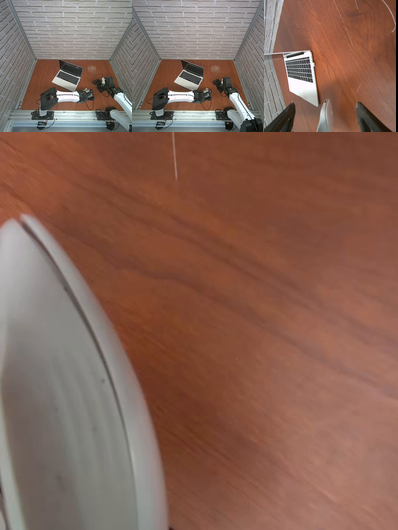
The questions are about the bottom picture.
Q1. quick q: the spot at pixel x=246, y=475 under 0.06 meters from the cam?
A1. no

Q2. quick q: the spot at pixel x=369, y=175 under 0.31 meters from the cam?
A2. yes

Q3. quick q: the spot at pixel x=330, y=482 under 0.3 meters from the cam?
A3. yes

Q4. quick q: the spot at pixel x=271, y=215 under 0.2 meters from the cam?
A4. yes

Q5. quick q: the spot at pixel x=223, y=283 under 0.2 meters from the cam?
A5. yes

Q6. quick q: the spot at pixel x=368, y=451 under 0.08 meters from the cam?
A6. no

